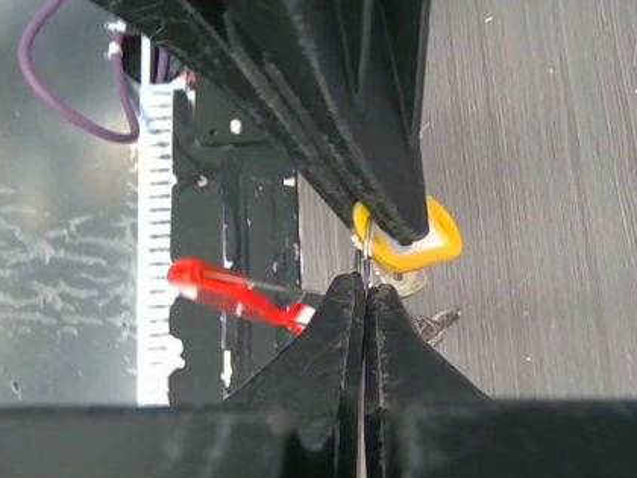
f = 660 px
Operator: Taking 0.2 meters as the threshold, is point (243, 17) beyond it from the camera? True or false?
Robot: false
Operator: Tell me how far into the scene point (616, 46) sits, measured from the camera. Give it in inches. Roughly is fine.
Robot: about 21 inches
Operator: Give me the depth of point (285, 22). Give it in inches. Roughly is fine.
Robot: about 6 inches
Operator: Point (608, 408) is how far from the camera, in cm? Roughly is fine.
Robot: about 3 centimeters
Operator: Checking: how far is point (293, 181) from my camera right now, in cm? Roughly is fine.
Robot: about 54 centimeters
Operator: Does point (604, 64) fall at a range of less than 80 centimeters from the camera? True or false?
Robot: true
